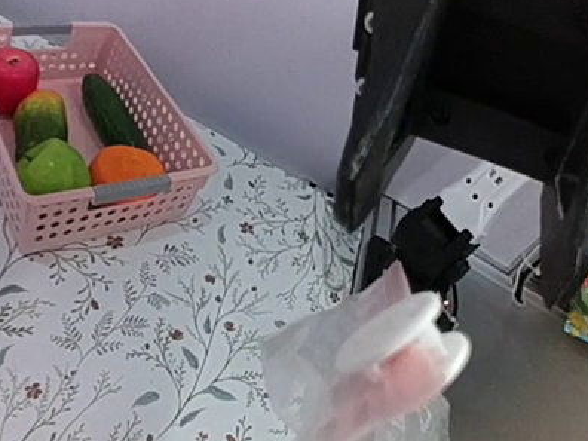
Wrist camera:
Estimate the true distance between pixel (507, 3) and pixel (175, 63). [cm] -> 66.5
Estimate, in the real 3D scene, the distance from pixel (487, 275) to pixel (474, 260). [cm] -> 3.3
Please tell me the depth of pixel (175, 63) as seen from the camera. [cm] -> 71.9
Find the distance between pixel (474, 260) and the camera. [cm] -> 77.9
